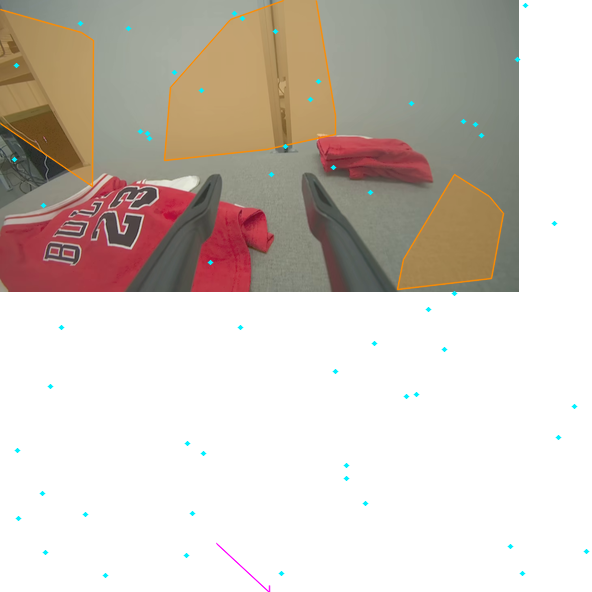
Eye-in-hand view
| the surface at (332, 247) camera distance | 69 millimetres |
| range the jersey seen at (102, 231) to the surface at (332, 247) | 281 millimetres |
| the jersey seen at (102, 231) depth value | 239 millimetres |
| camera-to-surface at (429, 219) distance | 234 millimetres |
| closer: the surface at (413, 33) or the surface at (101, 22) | The surface at (413, 33) |
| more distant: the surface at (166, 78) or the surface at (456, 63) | The surface at (166, 78) |
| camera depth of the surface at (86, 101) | 818 millimetres |
